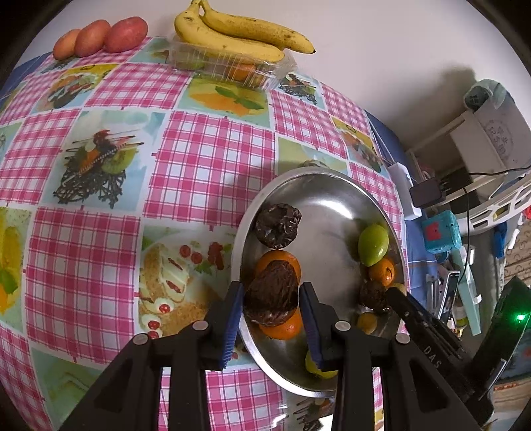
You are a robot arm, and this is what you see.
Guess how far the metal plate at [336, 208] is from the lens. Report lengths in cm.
23.7
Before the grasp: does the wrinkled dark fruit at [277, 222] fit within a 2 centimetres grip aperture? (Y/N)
N
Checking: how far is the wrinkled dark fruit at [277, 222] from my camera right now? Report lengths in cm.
15.6
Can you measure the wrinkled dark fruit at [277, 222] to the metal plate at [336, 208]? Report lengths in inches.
4.4
